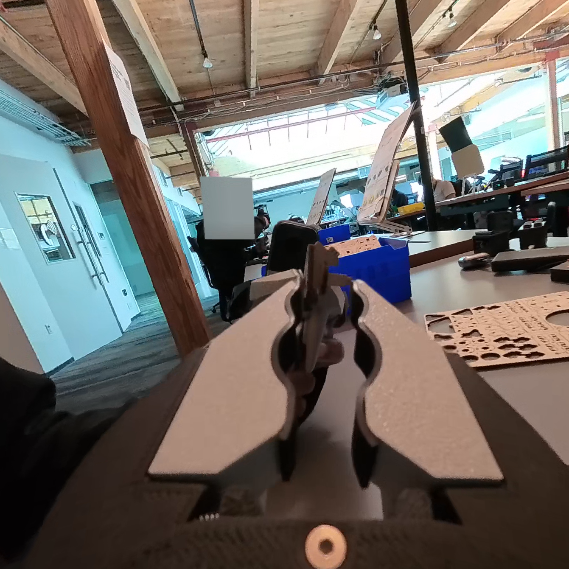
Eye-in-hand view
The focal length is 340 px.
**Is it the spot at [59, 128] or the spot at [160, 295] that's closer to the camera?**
The spot at [160, 295]

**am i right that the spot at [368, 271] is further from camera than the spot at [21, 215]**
No

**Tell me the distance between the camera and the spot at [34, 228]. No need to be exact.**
4.4m

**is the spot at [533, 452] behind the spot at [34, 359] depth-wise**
No

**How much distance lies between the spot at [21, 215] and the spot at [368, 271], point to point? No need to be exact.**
4.8m

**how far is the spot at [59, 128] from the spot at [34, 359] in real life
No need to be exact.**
3.2m

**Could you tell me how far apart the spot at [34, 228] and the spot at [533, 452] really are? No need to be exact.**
5.2m

